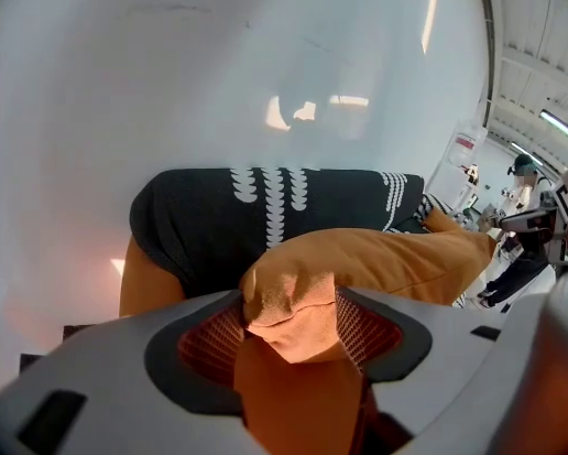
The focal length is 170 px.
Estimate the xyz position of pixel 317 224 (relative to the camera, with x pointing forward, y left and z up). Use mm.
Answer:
(451, -92, 8)

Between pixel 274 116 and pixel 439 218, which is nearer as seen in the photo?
pixel 274 116

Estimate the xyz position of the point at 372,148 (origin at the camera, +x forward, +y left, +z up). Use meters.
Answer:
(0.518, -0.323, 0.283)

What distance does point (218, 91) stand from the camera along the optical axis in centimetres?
22.1

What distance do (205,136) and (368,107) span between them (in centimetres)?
46.0

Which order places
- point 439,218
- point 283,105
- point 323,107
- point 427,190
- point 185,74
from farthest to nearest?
1. point 427,190
2. point 439,218
3. point 323,107
4. point 283,105
5. point 185,74

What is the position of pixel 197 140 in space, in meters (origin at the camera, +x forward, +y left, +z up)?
(0.260, 0.159, 0.156)

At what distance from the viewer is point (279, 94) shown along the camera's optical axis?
27.0 centimetres

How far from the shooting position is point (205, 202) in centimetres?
27.8

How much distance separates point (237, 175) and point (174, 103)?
17.1cm

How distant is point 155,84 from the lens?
0.165 m

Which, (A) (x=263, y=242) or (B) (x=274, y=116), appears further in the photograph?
(A) (x=263, y=242)

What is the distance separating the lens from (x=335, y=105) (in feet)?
1.119

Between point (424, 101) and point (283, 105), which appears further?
point (424, 101)

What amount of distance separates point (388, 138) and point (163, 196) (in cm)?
73.2

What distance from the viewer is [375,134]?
481 mm

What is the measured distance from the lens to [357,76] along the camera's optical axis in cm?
30.7

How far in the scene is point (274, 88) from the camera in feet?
0.850

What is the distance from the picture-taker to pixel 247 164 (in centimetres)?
34.1

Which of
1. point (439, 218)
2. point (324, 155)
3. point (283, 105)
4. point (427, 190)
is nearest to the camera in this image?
point (283, 105)

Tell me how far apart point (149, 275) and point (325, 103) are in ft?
1.642

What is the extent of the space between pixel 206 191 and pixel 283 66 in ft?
0.926

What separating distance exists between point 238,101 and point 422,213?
1327mm
